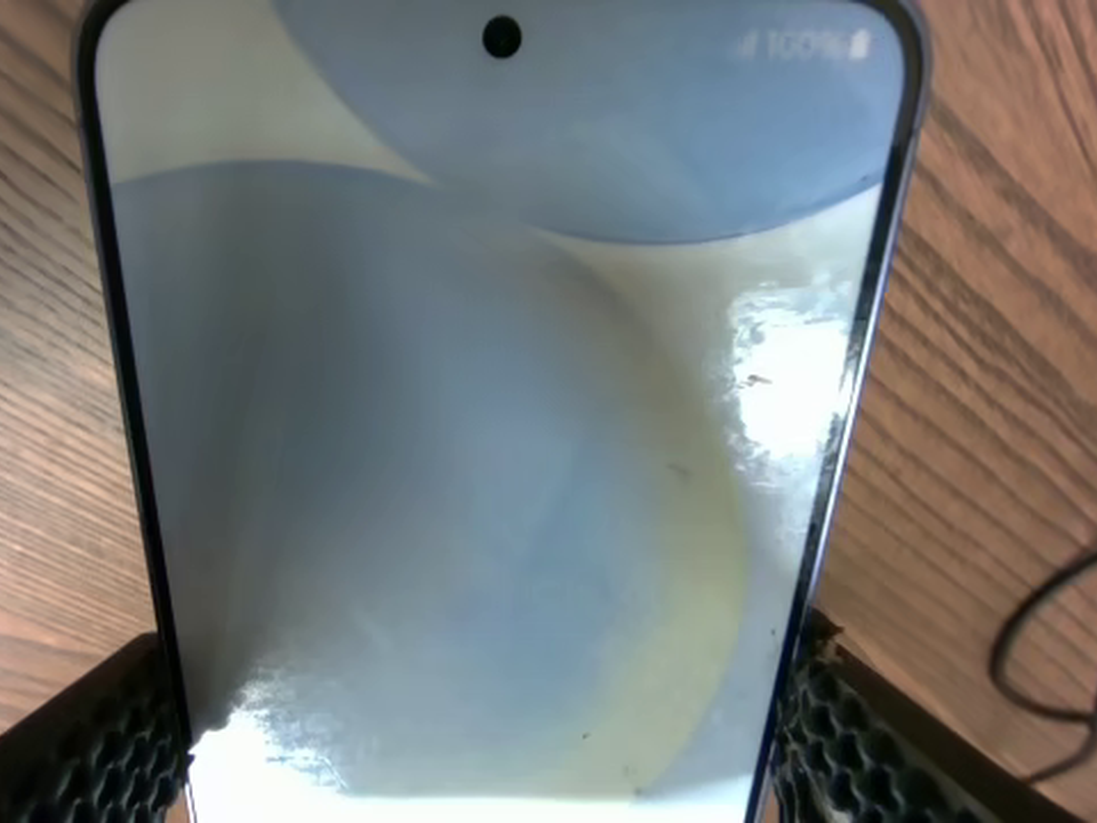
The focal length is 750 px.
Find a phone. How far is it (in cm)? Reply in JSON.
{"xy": [494, 227], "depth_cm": 6.9}
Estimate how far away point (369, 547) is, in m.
0.081
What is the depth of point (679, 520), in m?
0.080
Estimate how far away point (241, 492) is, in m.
0.079
